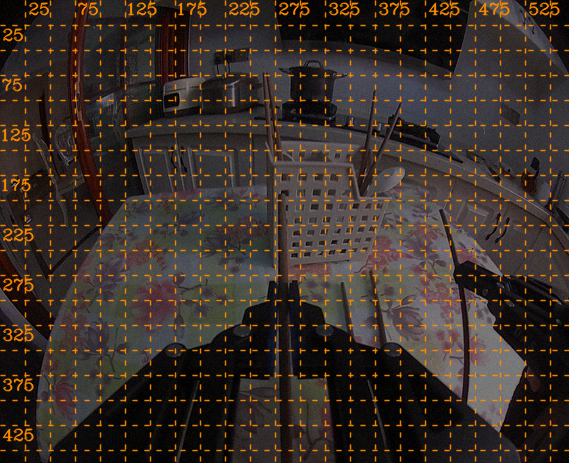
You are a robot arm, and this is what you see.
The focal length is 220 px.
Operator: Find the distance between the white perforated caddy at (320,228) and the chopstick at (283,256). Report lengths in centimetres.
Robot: 13 centimetres
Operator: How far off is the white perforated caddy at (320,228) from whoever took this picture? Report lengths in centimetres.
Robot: 26 centimetres
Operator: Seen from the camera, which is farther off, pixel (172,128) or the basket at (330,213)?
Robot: pixel (172,128)
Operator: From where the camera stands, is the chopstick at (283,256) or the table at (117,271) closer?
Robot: the chopstick
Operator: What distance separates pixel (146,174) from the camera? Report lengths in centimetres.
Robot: 103 centimetres
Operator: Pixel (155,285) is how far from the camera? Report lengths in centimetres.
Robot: 26 centimetres
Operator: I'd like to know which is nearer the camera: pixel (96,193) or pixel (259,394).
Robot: pixel (259,394)
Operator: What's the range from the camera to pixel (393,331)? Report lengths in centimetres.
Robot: 22 centimetres
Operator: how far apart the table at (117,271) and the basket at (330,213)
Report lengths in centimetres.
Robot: 32 centimetres
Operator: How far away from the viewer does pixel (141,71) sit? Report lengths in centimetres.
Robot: 90 centimetres
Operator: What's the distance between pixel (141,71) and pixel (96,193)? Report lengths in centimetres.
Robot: 83 centimetres
